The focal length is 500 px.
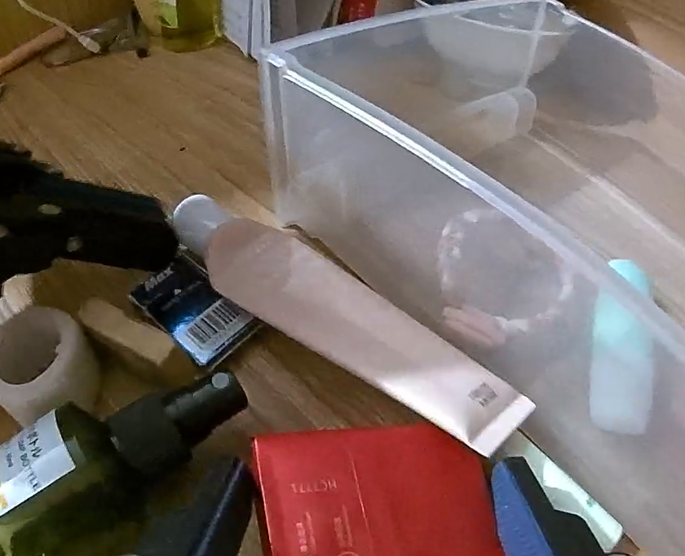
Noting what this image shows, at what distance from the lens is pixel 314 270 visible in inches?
6.39

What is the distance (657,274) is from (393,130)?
5.96 inches

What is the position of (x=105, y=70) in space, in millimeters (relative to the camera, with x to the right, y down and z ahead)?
(-176, -159, 324)

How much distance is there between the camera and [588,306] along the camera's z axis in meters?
0.098

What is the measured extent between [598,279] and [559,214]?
0.138 m

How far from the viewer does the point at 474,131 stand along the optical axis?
240mm

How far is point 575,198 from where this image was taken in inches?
8.89

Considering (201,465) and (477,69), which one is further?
(477,69)

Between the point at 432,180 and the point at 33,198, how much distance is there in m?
0.118

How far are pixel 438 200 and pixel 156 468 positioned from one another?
0.317ft

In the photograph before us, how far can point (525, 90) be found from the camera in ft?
0.819

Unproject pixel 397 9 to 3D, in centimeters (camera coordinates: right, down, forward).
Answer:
(3.3, -17.6, 29.3)

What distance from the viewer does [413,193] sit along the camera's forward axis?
131mm

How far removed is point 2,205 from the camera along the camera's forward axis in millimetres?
117

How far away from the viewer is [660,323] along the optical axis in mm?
85

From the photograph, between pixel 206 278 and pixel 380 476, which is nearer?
pixel 380 476

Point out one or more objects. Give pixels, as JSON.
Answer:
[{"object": "clear plastic bin", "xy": [541, 185]}]
